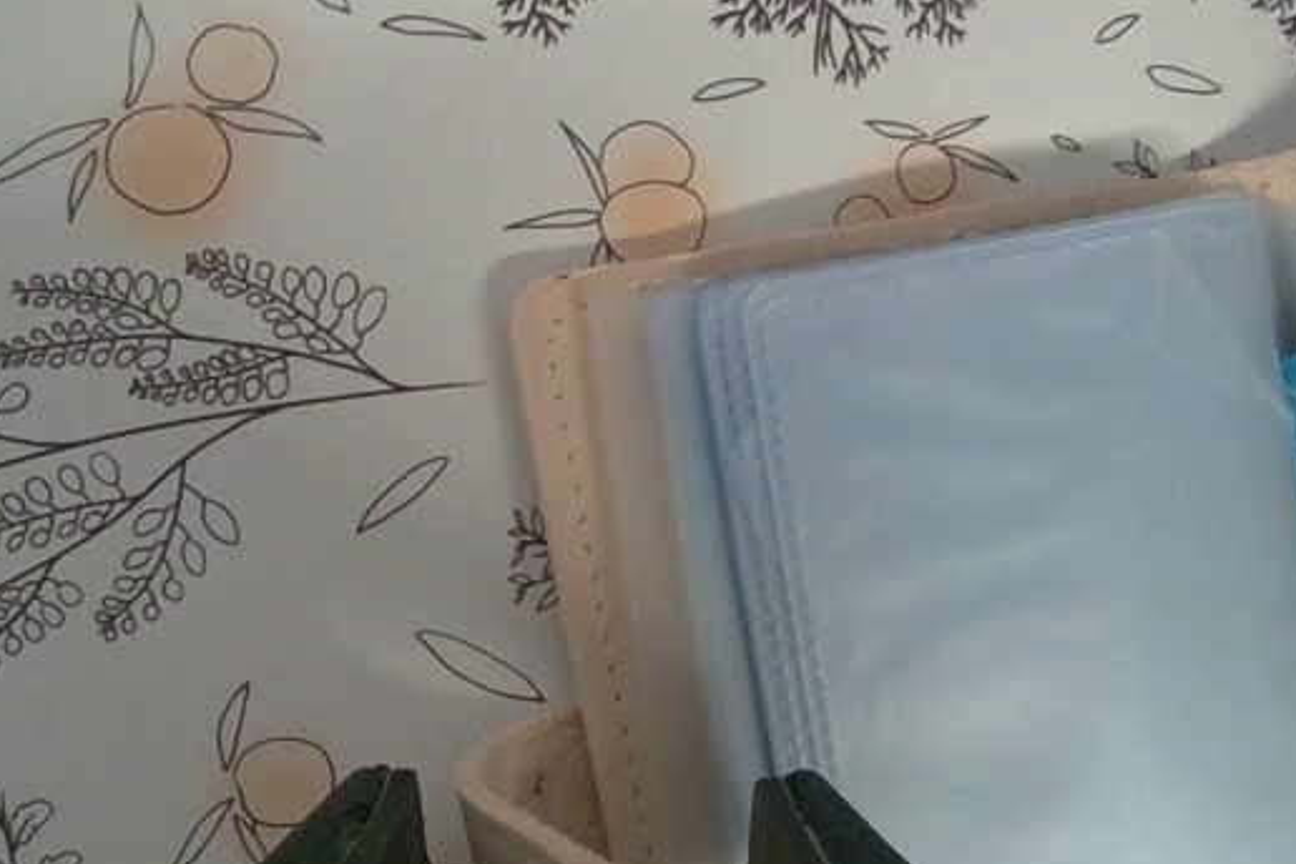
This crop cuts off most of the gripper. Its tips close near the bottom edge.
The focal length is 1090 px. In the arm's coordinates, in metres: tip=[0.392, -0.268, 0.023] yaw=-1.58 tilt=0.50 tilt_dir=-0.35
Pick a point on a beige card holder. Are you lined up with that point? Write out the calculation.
Beige card holder: pixel (594, 815)
Going straight down, the gripper lands at: (593, 829)
Error right in the picture ≈ 0.002 m
Error up in the picture ≈ -0.002 m
Picture right, in the arm's axes = (cos(yaw), sin(yaw)) = (cos(-1.58), sin(-1.58)) = (-0.009, -1.000)
Picture up, in the arm's axes = (-sin(yaw), cos(yaw)) = (1.000, -0.009)
Move = error right × picture right + error up × picture up = 0.002 × (-0.009, -1.000) + (-0.002) × (1.000, -0.009) = (-0.002, -0.002) m
Target = tip + move = (0.392, -0.268) + (-0.002, -0.002) = (0.390, -0.270) m
Length of the move = √((-0.002)² + (-0.002)²) = 0.003 m
Lined up (within 0.02 m)? 0.003 < 0.02, so yes
